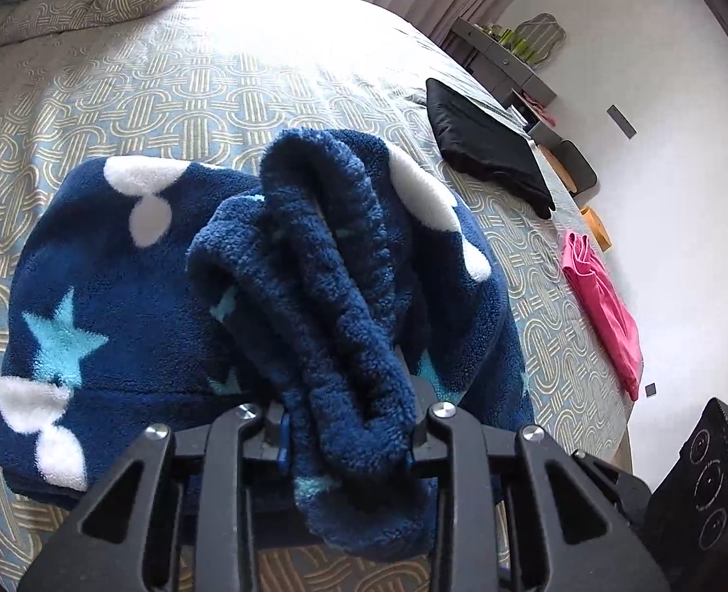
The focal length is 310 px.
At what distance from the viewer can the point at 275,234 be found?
0.10m

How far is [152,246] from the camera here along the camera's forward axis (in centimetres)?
13.4

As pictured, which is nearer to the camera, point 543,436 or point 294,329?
point 543,436

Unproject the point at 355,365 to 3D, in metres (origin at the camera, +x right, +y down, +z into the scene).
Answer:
(-0.002, 0.021, 0.091)

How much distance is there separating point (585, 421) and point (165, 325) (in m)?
0.46

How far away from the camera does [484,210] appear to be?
0.37 m

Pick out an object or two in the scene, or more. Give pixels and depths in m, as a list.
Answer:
- patterned bed cover (208, 88): 0.259 m
- folded black garment (485, 153): 0.409 m
- pink garment (599, 306): 0.387 m

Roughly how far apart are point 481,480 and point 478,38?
2670 mm

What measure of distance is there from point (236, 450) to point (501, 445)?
0.07 m

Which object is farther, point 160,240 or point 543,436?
point 160,240

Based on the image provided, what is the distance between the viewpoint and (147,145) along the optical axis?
201mm

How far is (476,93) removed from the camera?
27.71 inches

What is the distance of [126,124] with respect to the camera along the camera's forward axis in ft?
0.65

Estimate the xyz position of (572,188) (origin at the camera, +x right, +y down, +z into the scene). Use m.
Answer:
(1.383, -0.676, 1.579)

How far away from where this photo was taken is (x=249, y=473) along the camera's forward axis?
68 mm

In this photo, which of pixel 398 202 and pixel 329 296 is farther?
pixel 398 202

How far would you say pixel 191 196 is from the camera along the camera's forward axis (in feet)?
0.48

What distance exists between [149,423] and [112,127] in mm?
285
